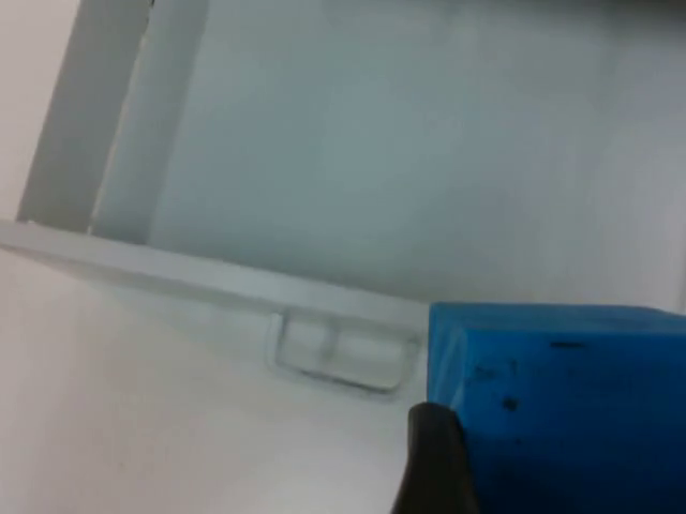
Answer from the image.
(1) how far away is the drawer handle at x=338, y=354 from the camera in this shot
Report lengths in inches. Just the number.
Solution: 12.9
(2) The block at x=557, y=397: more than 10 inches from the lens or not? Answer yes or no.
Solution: no
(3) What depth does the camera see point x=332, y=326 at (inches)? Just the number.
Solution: 13.1
